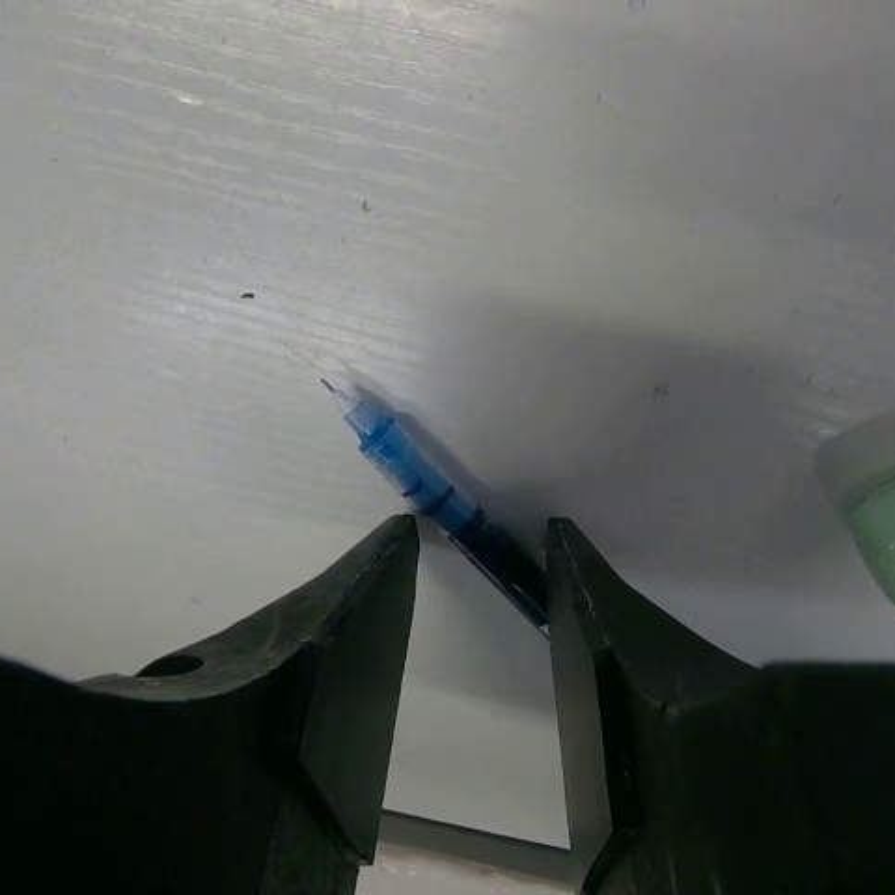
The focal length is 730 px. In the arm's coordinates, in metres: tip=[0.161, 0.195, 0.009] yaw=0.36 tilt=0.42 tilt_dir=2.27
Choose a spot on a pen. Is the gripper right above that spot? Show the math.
Pen: pixel (385, 442)
Going straight down, the gripper lands at: (478, 536)
Gap right in the image ≈ -0.017 m
Gap up in the image ≈ 0.021 m
Image right, in the arm's axes = (cos(yaw), sin(yaw)) = (cos(0.36), sin(0.36)) = (0.936, 0.352)
Image up, in the arm's axes = (-sin(yaw), cos(yaw)) = (-0.352, 0.936)
Move = gap right * image right + gap up * image up = -0.017 * (0.936, 0.352) + 0.021 * (-0.352, 0.936) = (-0.023, 0.014) m
Goal = tip + move = (0.161, 0.195) + (-0.023, 0.014) = (0.138, 0.209) m
Distance to move = sqrt((-0.023)^2 + 0.014^2) = 0.027 m
Lined up (within 0.02 m)? 0.027 >= 0.02, so no
